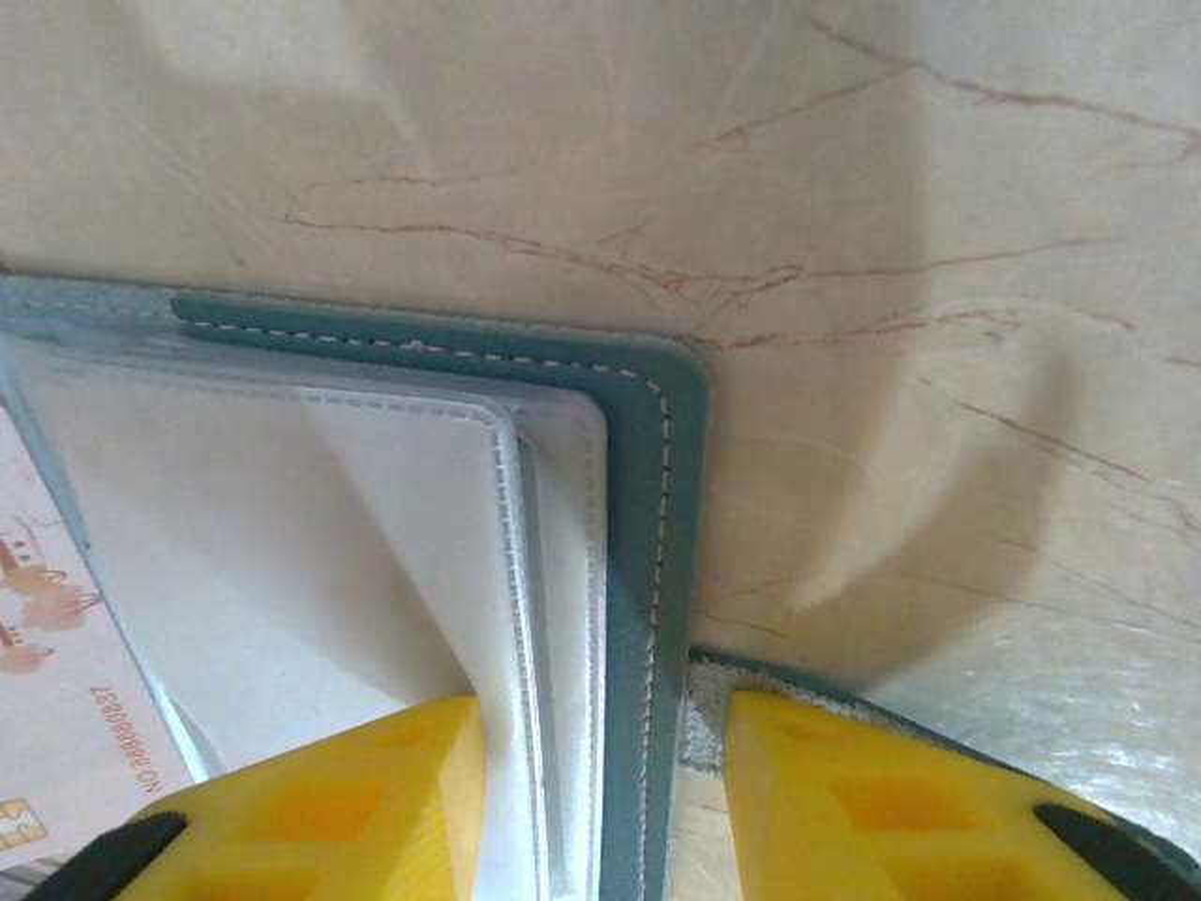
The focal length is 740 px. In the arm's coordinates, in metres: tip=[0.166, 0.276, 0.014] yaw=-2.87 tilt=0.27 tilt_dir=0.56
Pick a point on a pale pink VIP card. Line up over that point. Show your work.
Pale pink VIP card: at (89, 755)
Where the gripper would land: (603, 731)
Error right in the image ≈ -0.083 m
Error up in the image ≈ -0.022 m
Image right, in the arm's axes = (cos(yaw), sin(yaw)) = (cos(-2.87), sin(-2.87)) = (-0.963, -0.268)
Image up, in the arm's axes = (-sin(yaw), cos(yaw)) = (0.268, -0.963)
Move = error right × image right + error up × image up = -0.083 × (-0.963, -0.268) + (-0.022) × (0.268, -0.963) = (0.074, 0.043) m
Target = tip + move = (0.166, 0.276) + (0.074, 0.043) = (0.240, 0.319) m
Distance to move = √(0.074² + 0.043²) = 0.086 m
Lined up before moving (within 0.02 m)? 0.086 ≥ 0.02, so no
